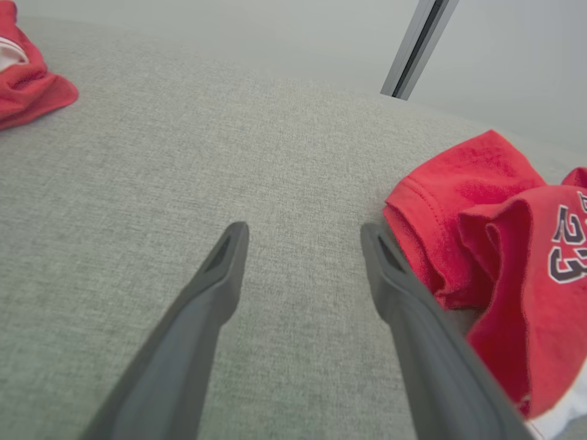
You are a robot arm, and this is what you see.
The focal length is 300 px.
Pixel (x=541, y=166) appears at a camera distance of 0.279 m.
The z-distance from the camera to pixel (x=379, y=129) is 0.258 m.
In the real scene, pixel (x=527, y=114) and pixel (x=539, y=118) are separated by 0.036 m, point to point.
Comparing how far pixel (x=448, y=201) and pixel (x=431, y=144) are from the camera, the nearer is pixel (x=448, y=201).
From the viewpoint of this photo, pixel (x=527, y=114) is 0.651 m away.
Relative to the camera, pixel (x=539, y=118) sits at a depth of 0.655 m.
